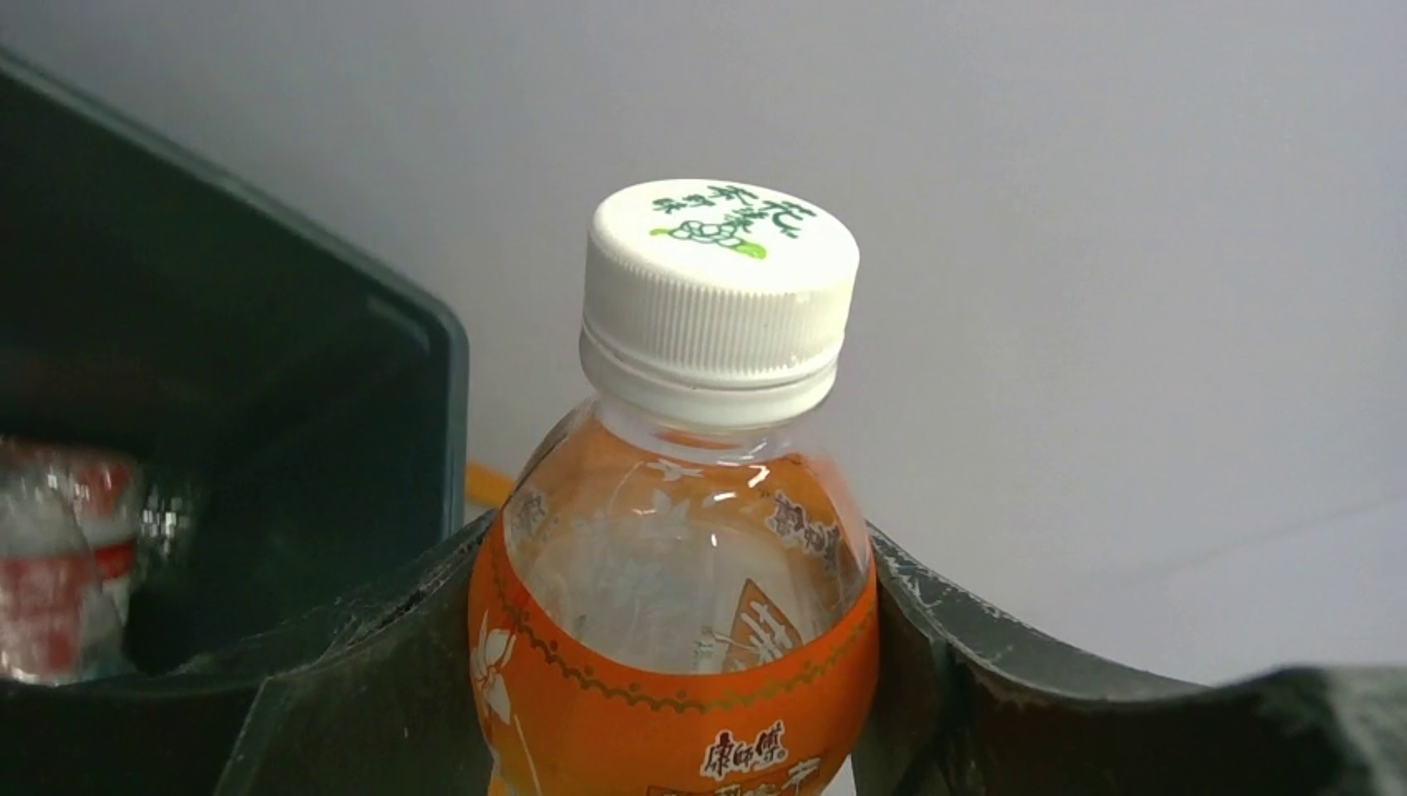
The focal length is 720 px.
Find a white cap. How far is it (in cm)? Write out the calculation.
Location: (720, 257)
Endpoints: (586, 280), (842, 327)
Apparent size = √((842 - 586)² + (327 - 280)²) = 260 px
Physical size ≈ 3.4 cm
Depth = focal length × physical size / apparent size = 720 × 3.4 / 260 = 9.4 cm
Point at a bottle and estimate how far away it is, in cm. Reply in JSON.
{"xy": [676, 630], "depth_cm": 8.9}
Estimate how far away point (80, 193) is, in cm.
27.1
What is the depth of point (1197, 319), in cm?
46.6
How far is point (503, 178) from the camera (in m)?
0.347
